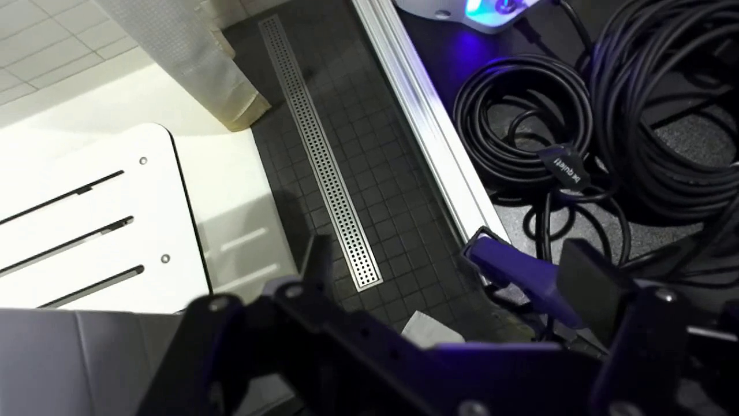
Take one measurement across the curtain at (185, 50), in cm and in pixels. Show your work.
True size ≈ 13.3 cm
Edge pixels: (166, 71), (208, 27)
Size in the image = sqrt((208 - 166)^2 + (71 - 27)^2) = 61 px
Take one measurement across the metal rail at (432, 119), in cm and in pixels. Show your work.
True size ≈ 2.9 cm
Edge pixels: (412, 130), (447, 113)
Size in the image = sqrt((447 - 412)^2 + (130 - 113)^2) = 39 px
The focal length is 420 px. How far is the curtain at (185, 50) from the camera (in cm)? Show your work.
Depth = focal length * true size / size in the image = 420 * 13.3 / 61 = 91.6 cm
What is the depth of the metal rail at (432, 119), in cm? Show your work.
Depth = focal length * true size / size in the image = 420 * 2.9 / 39 = 31.2 cm
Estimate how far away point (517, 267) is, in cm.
25.4
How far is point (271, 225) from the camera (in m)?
1.17
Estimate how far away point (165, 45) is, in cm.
89.1
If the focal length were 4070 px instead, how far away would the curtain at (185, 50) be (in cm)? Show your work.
Depth = focal length * true size / size in the image = 4070 * 13.3 / 61 = 887.4 cm
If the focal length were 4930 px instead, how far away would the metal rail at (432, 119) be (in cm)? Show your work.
Depth = focal length * true size / size in the image = 4930 * 2.9 / 39 = 366.6 cm
